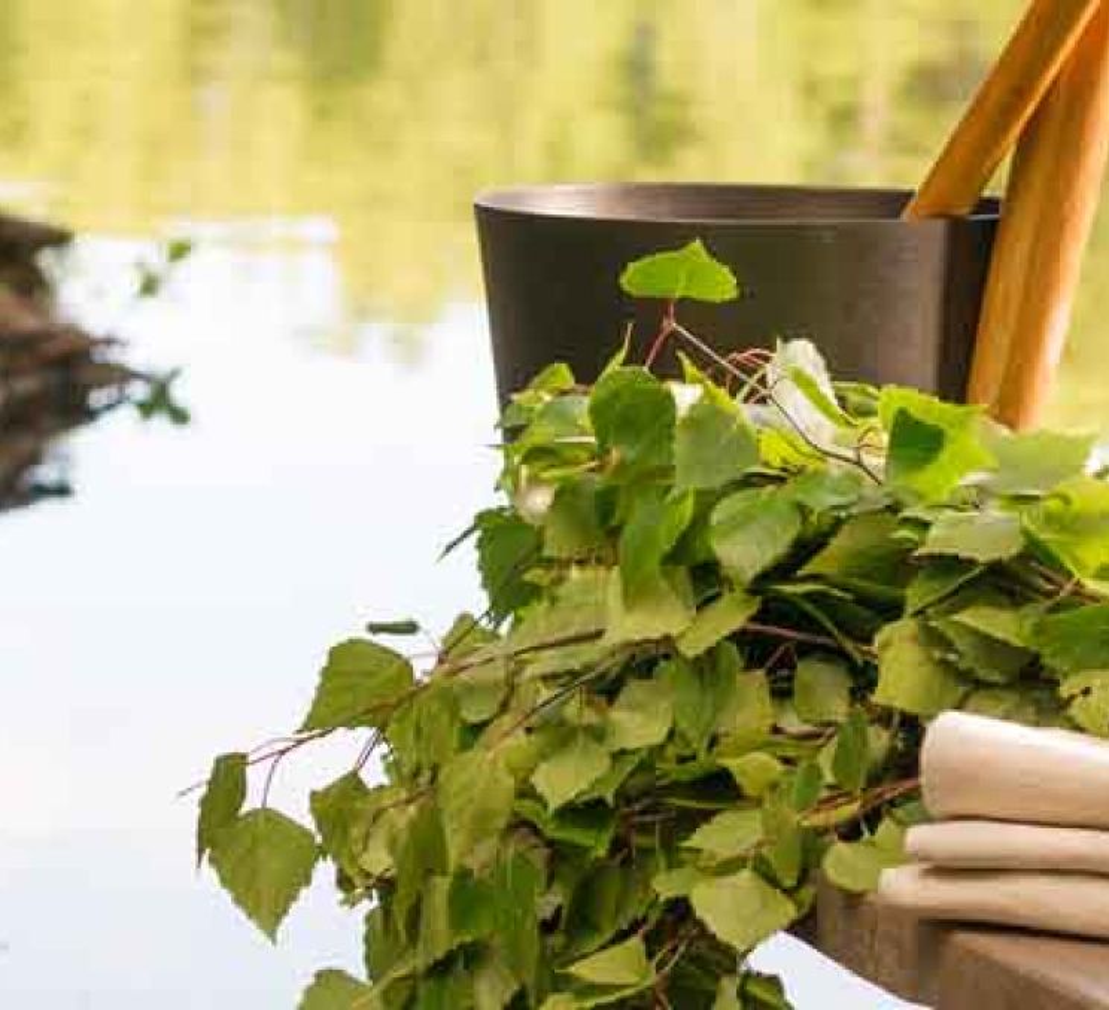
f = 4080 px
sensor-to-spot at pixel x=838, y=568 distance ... 145 cm.
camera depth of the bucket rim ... 203 cm.
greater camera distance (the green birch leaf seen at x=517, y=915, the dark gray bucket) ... The dark gray bucket.
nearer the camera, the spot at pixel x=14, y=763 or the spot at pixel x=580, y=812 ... The spot at pixel x=580, y=812.
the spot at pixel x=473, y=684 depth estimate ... 151 cm.
